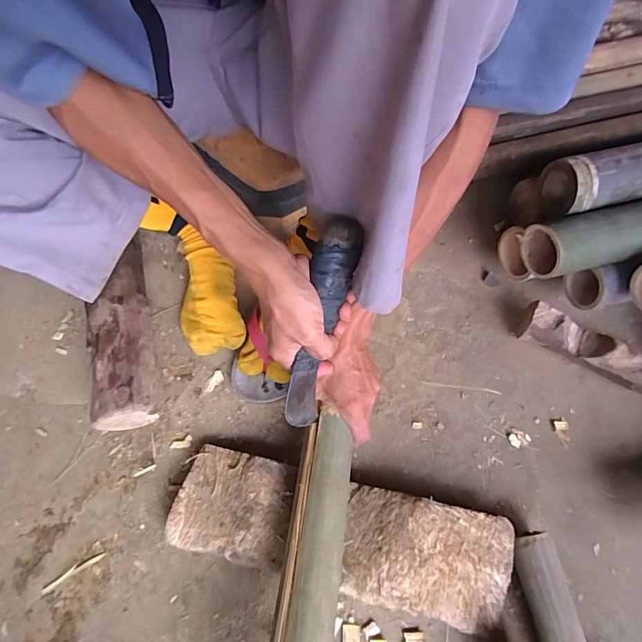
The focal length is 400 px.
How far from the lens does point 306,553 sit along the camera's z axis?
1.170 ft

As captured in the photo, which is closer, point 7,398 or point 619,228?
point 619,228

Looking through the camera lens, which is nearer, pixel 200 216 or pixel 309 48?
pixel 309 48

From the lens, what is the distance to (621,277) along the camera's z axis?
0.460m

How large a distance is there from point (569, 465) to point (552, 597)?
14.7 cm

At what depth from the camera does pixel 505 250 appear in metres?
0.530

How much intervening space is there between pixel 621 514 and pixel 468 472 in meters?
0.170

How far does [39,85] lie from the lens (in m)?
0.260

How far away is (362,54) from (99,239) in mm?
364

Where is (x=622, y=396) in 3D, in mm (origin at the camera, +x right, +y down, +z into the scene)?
(380, 95, 499)

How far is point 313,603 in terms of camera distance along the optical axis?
336 millimetres

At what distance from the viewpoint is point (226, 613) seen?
1.332 ft

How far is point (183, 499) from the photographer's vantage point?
41.9cm

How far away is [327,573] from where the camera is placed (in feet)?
1.152

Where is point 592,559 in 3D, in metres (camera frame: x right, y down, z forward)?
(0.295, 0.259, 0.429)

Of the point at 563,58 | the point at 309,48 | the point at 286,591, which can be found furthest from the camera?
the point at 286,591

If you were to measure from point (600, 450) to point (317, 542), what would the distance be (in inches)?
14.18

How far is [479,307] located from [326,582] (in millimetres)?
386

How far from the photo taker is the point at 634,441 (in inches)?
18.89

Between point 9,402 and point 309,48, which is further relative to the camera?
point 9,402

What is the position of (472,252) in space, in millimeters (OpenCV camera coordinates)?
(222, -101, 581)

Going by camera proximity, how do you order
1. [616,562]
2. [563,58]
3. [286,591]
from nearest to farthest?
[563,58] < [286,591] < [616,562]

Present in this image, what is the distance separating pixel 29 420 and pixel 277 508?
318 mm
